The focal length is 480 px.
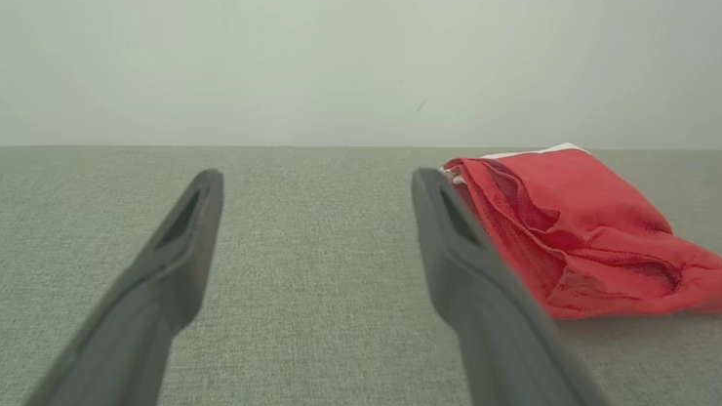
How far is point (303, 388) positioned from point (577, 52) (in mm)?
649

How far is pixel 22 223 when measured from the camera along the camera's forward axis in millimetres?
334

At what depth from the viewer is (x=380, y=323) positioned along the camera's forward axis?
0.288 meters

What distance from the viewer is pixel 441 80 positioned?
0.679 metres

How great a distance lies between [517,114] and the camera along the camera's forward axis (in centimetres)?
72.8

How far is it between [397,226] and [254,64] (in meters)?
0.364

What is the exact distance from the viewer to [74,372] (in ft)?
0.192

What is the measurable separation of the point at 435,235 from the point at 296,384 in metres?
0.186

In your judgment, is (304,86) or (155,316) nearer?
(155,316)

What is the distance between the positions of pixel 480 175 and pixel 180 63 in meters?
0.453

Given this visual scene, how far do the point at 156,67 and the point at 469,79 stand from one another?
1.443 feet

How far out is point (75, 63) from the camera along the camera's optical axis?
1.878ft

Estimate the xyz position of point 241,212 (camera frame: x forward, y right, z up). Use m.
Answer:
(0.369, -0.094, -0.007)

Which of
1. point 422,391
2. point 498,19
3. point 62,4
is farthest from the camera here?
point 498,19

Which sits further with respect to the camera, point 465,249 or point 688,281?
point 688,281

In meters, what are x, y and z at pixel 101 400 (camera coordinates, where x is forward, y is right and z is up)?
(0.057, -0.033, -0.025)

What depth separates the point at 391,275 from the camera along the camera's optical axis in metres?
0.322

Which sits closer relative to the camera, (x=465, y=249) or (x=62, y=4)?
(x=465, y=249)

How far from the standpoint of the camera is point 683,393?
0.276 metres

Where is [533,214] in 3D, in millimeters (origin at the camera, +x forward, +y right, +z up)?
(296, 104, -6)

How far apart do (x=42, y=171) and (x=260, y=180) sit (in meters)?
0.207

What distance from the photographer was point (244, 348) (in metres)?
0.262

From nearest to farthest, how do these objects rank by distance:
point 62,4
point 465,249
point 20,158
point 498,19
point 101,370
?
point 101,370 → point 465,249 → point 20,158 → point 62,4 → point 498,19
